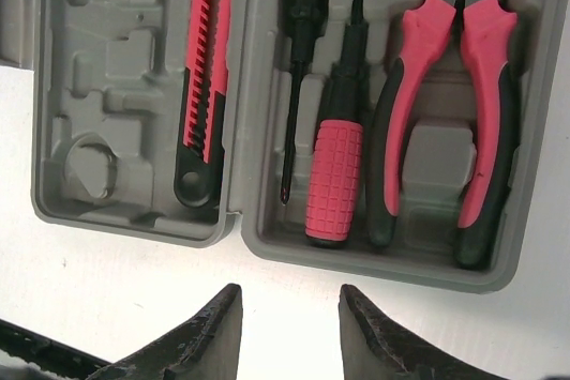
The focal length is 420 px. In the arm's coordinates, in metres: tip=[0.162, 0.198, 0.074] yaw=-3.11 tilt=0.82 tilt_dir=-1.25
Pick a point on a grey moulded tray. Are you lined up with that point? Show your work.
Grey moulded tray: pixel (104, 49)
Spot straight below the gripper: (317, 271)
Offset right in the picture ≈ -0.124 m
Offset up in the picture ≈ 0.114 m
Picture right, in the arm's axes = (cos(yaw), sin(yaw)) = (cos(-3.11), sin(-3.11)) = (-1.000, -0.032)
Picture up, in the arm's axes = (-sin(yaw), cos(yaw)) = (0.032, -1.000)
Move = offset right × picture right + offset up × picture up = -0.124 × (-1.000, -0.032) + 0.114 × (0.032, -1.000) = (0.128, -0.110) m
New position = tip + move = (0.162, 0.198) + (0.128, -0.110) = (0.290, 0.088) m
Length of the move = √(0.128² + (-0.110)²) = 0.169 m
Lined up (within 0.02 m)? 0.169 ≥ 0.02, so no
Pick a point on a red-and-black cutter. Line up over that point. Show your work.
Red-and-black cutter: pixel (199, 146)
Spot straight below the gripper: (317, 271)
Offset right in the picture ≈ -0.061 m
Offset up in the picture ≈ 0.059 m
Picture right, in the arm's axes = (cos(yaw), sin(yaw)) = (cos(-3.11), sin(-3.11)) = (-1.000, -0.032)
Picture up, in the arm's axes = (-sin(yaw), cos(yaw)) = (0.032, -1.000)
Move = offset right × picture right + offset up × picture up = -0.061 × (-1.000, -0.032) + 0.059 × (0.032, -1.000) = (0.063, -0.057) m
New position = tip + move = (0.162, 0.198) + (0.063, -0.057) = (0.225, 0.141) m
Length of the move = √(0.063² + (-0.057)²) = 0.085 m
Lined up to begin with (within 0.02 m)? 0.085 ≥ 0.02, so no
